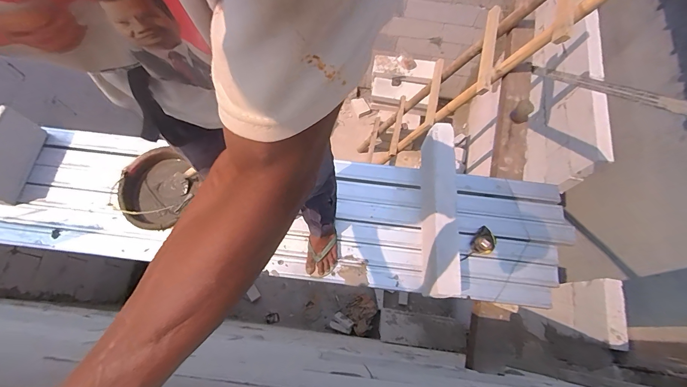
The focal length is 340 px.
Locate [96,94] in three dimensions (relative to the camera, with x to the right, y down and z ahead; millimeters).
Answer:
(-1588, -638, 2183)

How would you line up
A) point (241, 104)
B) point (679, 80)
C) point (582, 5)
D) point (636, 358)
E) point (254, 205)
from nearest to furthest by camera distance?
1. point (241, 104)
2. point (254, 205)
3. point (636, 358)
4. point (582, 5)
5. point (679, 80)

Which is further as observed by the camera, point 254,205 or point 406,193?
point 406,193

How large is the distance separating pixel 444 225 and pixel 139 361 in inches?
38.20

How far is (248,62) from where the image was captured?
0.170 m

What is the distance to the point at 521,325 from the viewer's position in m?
1.787

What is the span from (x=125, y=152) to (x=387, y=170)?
109.0cm

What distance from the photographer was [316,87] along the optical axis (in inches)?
7.11

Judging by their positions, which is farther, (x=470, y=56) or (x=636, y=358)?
(x=470, y=56)

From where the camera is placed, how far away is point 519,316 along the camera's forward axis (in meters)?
1.823

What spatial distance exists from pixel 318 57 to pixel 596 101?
187.2 centimetres

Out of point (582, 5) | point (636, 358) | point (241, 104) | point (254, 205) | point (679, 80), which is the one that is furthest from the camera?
point (679, 80)

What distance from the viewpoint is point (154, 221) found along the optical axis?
44.29 inches

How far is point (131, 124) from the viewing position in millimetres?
2275

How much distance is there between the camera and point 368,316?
275.5 cm

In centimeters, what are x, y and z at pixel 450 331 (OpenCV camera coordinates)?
(72.2, 92.4, 228.4)

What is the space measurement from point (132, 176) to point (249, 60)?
1195 millimetres

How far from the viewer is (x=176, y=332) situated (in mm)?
235

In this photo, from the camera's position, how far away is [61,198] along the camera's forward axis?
1.301 metres

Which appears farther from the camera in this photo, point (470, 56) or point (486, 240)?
point (470, 56)

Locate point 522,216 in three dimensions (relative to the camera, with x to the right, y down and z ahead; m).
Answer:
(0.670, 0.086, 1.269)

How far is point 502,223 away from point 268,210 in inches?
48.12

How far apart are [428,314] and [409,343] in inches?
19.42
